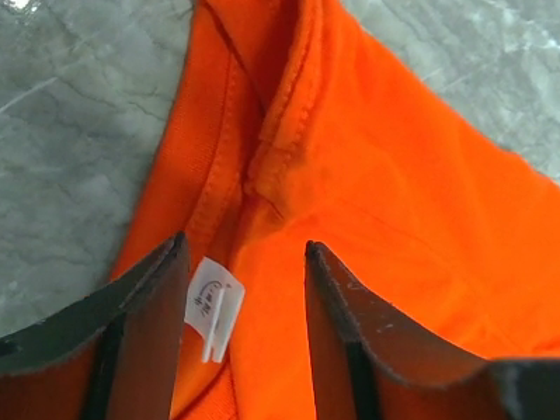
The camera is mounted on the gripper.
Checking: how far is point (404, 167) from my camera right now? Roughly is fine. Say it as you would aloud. twenty-two centimetres
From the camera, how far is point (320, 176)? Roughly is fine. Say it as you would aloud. seventeen centimetres
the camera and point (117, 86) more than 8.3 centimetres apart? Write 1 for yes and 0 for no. 1
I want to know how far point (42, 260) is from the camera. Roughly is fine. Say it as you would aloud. seventeen centimetres
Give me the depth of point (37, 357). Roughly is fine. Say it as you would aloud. seven centimetres
